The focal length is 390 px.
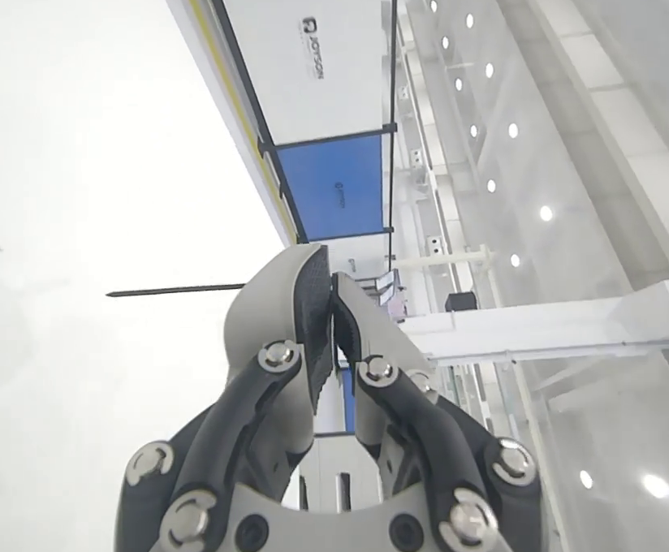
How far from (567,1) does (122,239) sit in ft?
16.083

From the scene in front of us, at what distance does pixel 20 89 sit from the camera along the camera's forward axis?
17.9 cm

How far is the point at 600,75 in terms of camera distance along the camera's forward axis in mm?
3275

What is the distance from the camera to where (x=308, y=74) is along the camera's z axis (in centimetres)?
218.3

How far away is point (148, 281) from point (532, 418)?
5015mm

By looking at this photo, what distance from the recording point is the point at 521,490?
0.220ft

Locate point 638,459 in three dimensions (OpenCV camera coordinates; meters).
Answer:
(2.524, 1.522, 3.071)

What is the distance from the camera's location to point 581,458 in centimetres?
372.5

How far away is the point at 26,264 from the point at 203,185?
0.236m

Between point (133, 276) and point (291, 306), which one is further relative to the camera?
point (133, 276)

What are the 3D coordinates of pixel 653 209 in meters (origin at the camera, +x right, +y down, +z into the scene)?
(2.293, -0.481, 2.667)

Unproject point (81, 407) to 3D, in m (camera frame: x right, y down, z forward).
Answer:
(-0.142, 0.074, 0.203)

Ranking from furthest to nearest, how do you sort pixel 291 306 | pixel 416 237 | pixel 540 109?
pixel 416 237 → pixel 540 109 → pixel 291 306

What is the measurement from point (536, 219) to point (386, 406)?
4654mm

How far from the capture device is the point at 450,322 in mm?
3377

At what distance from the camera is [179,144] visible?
0.346m

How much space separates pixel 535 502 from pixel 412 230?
204.78 inches

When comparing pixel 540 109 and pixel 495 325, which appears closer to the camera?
pixel 495 325

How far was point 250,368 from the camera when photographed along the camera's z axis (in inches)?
3.43

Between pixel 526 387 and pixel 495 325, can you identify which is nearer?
pixel 495 325

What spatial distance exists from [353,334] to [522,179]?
4885mm

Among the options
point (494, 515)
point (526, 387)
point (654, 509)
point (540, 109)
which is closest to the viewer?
point (494, 515)

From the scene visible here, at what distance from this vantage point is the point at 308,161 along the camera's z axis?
2.681 m
